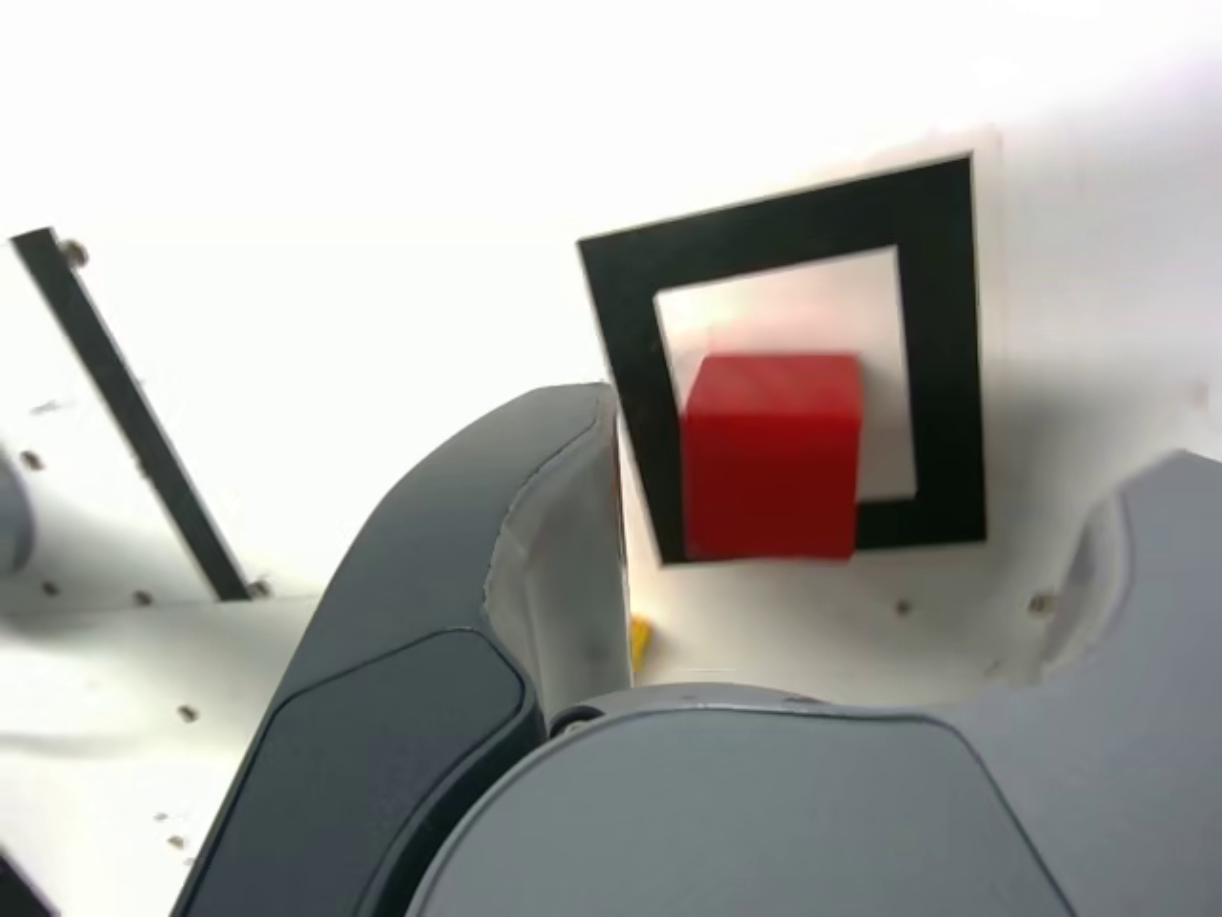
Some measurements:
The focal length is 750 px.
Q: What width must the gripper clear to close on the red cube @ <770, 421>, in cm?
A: 3.9cm
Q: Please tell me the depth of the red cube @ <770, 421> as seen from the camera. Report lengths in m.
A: 0.168m
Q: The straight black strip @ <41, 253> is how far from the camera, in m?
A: 0.244m
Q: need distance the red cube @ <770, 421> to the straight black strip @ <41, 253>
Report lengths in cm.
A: 24.4cm
